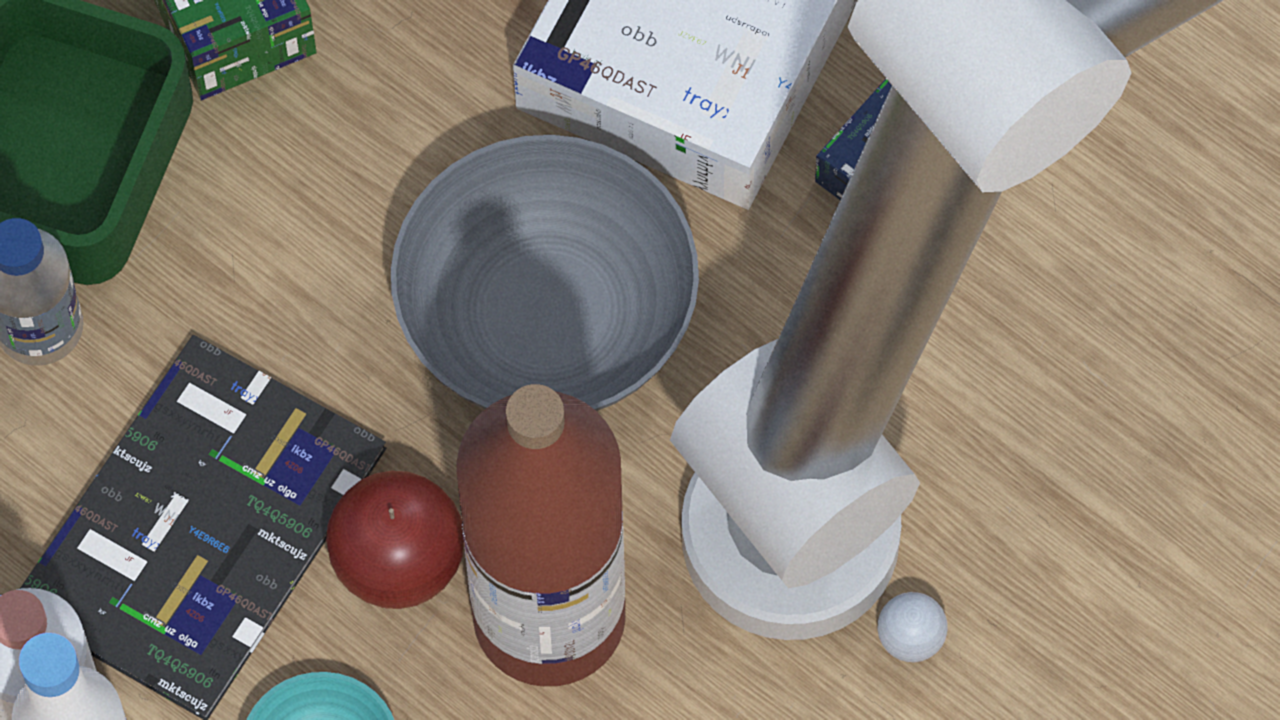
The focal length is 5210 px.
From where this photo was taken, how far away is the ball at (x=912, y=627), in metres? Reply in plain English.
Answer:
2.94 m or so.
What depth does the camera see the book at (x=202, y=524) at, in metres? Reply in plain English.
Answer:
Roughly 3.00 m.
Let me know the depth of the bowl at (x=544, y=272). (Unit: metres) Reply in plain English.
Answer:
Approximately 3.07 m.
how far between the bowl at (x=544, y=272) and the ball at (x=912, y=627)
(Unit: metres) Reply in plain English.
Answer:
0.32 m or so.
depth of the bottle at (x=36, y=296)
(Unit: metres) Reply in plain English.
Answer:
2.97 m.
